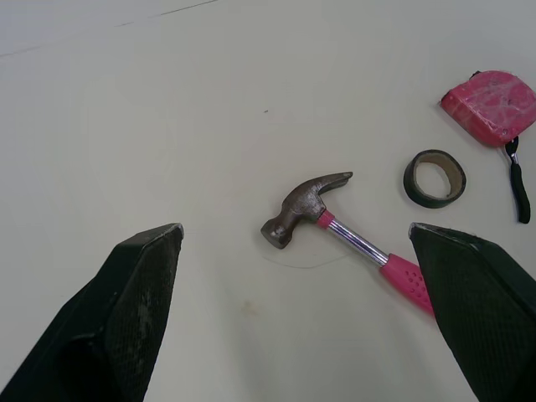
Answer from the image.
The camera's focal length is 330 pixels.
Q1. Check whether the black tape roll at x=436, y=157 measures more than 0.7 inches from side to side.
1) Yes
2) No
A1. 1)

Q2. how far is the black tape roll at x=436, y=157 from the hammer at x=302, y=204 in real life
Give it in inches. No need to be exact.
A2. 4 inches

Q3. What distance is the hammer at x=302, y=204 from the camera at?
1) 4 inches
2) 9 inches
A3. 2)

